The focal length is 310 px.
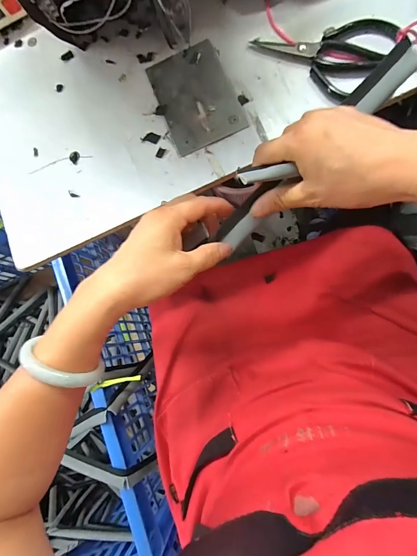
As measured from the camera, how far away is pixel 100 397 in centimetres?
56.7

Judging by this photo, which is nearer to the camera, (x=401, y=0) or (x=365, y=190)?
(x=365, y=190)

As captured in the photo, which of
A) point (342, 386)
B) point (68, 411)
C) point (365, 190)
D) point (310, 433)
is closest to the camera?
point (365, 190)

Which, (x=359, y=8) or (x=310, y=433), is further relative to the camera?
(x=359, y=8)

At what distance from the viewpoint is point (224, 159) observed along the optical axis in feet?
1.243

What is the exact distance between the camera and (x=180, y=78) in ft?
1.327

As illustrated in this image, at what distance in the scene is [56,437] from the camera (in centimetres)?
28.1

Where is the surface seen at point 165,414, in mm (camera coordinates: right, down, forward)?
(-67, 212, 479)

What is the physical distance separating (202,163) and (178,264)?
7.09 inches

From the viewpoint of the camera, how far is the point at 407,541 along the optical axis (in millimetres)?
184

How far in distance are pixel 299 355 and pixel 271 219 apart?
70.4 cm

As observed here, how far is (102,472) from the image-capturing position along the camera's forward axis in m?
0.558

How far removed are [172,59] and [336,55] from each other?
20.7 centimetres

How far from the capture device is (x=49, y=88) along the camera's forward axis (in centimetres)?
43.2

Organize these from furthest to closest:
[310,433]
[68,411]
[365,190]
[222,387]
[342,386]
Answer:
[222,387]
[342,386]
[310,433]
[68,411]
[365,190]

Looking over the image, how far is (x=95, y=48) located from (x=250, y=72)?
22.6 cm

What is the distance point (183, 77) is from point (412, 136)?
1.003ft

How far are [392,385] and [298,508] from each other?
203 millimetres

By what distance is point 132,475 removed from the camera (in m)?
0.539

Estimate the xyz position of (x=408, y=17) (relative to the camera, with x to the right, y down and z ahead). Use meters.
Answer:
(0.232, -0.303, 0.358)

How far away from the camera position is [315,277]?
1.727ft

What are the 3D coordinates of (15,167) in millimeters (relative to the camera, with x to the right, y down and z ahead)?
(-264, -151, 420)
